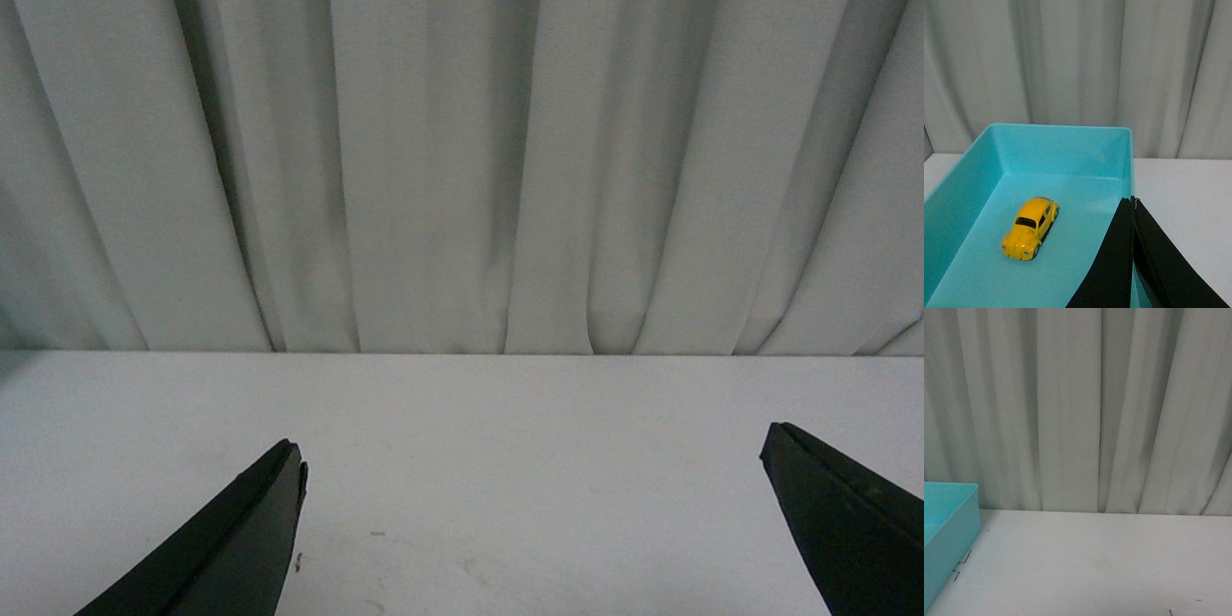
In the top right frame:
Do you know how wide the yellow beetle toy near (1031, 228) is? roughly 1.8 in
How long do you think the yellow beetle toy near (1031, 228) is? roughly 3.6 in
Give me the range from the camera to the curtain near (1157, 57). roughly 17.9 in
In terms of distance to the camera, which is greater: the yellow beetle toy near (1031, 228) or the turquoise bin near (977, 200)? the turquoise bin
